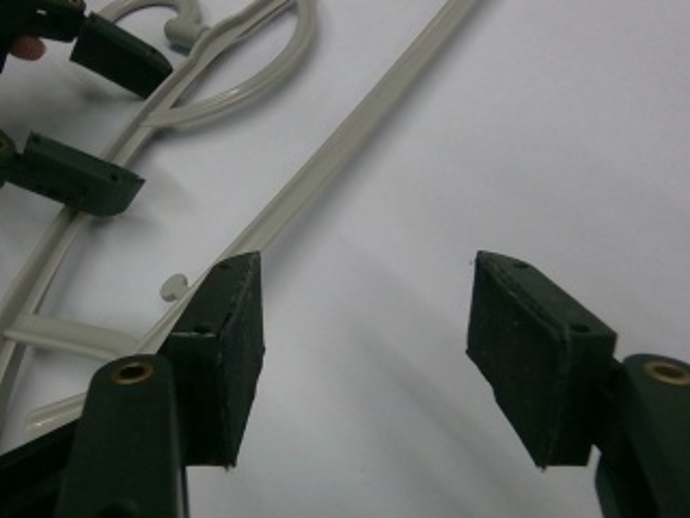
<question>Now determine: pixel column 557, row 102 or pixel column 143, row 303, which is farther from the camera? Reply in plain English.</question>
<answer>Pixel column 557, row 102 is further.</answer>
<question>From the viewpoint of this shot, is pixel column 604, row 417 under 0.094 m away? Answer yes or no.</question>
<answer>Yes.</answer>
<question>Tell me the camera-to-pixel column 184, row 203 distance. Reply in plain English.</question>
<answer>0.188 m or so.</answer>
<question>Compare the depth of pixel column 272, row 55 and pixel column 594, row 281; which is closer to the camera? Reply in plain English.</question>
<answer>Closer: pixel column 594, row 281</answer>
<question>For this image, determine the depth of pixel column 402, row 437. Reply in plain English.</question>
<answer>Somewhere near 0.138 m.</answer>
